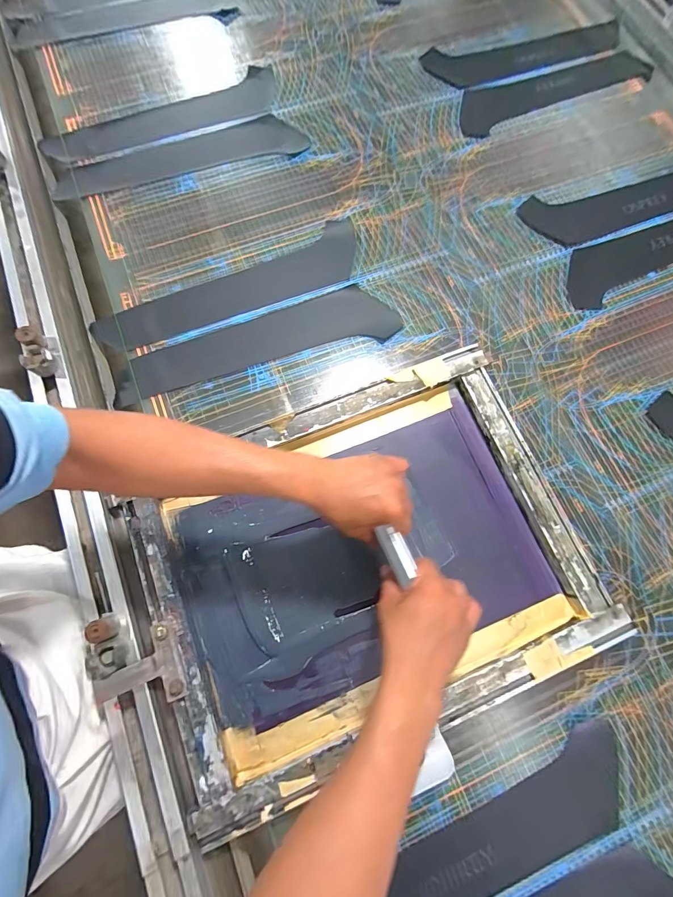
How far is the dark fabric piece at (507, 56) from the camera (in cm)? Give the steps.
Opposite edges: (426, 72), (619, 42)
True size ~ 39.2 cm
Size in the image = sqrt((619 - 426)**2 + (72 - 42)**2) = 195 px
Focal length ~ 380 px
Depth = focal length * true size / size in the image = 380 * 39.2 / 195 = 76.4 cm
